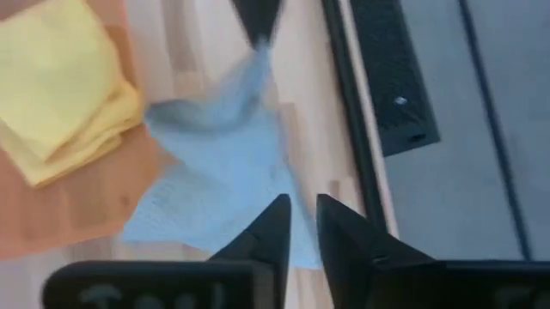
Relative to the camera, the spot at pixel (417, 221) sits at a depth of 137cm.
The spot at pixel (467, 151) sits 150cm from the camera.
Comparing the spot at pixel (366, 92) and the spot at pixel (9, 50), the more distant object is the spot at pixel (366, 92).
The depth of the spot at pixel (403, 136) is 73cm.
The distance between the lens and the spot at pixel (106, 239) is 31cm.
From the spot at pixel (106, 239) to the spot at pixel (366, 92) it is 39cm.
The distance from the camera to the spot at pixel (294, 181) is 37cm.
